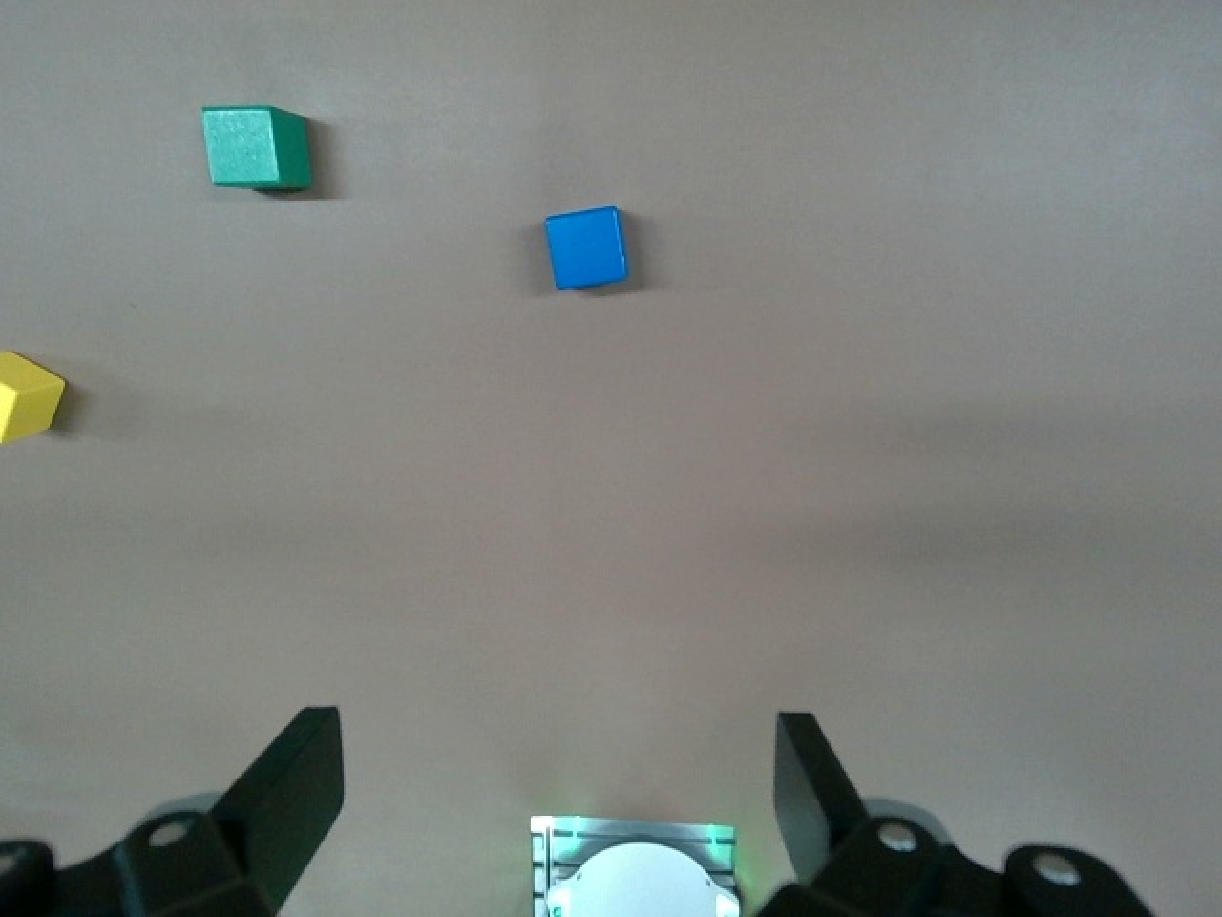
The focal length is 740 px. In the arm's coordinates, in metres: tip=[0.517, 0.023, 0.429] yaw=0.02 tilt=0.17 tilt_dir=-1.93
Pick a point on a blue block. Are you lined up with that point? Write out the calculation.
Blue block: at (587, 237)
Where the gripper would land: (629, 390)
Gap right in the image ≈ -0.026 m
Gap up in the image ≈ 0.114 m
Image right, in the arm's axes = (cos(yaw), sin(yaw)) = (cos(0.02), sin(0.02)) = (1.000, 0.020)
Image up, in the arm's axes = (-sin(yaw), cos(yaw)) = (-0.020, 1.000)
Move = gap right × image right + gap up × image up = -0.026 × (1.000, 0.020) + 0.114 × (-0.020, 1.000) = (-0.028, 0.113) m
New position = tip + move = (0.517, 0.023) + (-0.028, 0.113) = (0.489, 0.136) m
Length of the move = √((-0.028)² + 0.113²) = 0.116 m
Lined up (within 0.02 m)? 0.116 ≥ 0.02, so no
